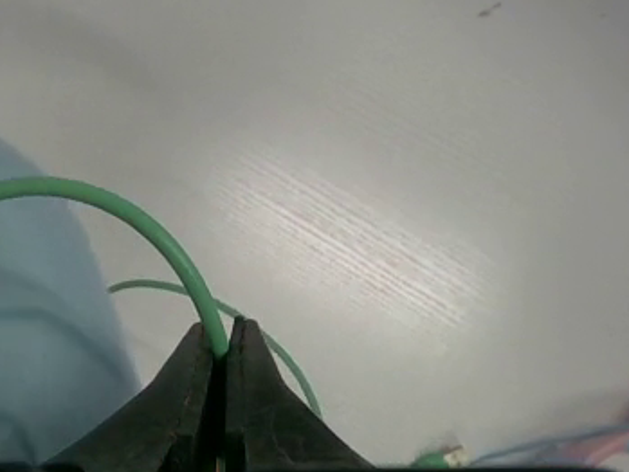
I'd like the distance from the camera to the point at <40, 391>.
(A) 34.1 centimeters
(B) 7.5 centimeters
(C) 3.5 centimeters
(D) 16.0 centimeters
D
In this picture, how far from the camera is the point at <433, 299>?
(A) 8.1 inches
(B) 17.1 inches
B
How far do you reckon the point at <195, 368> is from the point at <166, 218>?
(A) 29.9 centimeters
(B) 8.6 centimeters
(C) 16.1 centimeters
A
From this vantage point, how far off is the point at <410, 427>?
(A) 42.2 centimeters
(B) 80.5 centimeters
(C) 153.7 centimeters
A
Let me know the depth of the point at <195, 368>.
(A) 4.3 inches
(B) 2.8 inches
A
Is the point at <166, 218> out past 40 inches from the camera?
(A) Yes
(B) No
B
